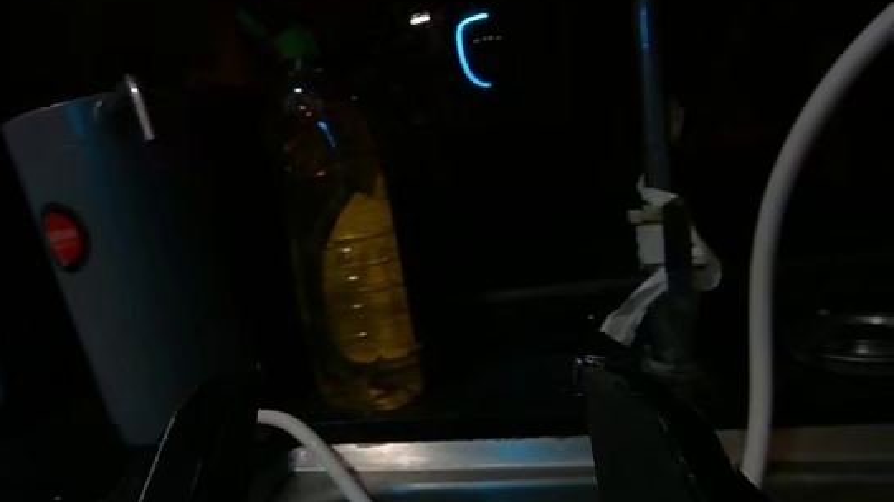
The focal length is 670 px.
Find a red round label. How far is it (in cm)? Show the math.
Pixel: (63, 233)
Opposite edges: (57, 212), (75, 266)
Apparent span = sqrt((75 - 57)**2 + (266 - 212)**2) = 57 px
Physical span ~ 3.7 cm
Distance = focal length * physical span / apparent span = 670 * 3.7 / 57 = 43.5 cm
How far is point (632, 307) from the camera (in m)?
0.381
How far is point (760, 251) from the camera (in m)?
0.334
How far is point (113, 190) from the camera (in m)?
0.429
